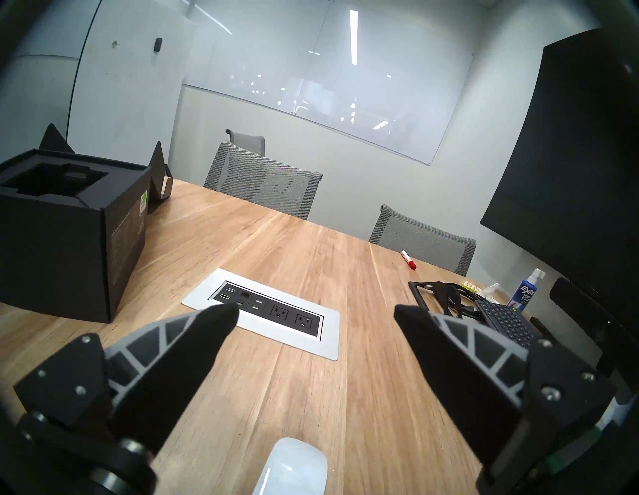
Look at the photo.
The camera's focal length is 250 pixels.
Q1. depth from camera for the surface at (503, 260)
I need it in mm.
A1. It's about 1013 mm away.

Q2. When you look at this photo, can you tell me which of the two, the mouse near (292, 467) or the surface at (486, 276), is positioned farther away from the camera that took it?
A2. It would be the surface at (486, 276).

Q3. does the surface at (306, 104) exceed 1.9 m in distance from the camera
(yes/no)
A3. yes

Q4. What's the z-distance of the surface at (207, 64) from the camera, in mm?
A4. I'd estimate 2306 mm.

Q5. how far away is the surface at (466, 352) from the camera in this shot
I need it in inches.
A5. The camera is 2.6 in from the surface at (466, 352).

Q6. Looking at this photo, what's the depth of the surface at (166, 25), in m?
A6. Maybe 1.652 m.

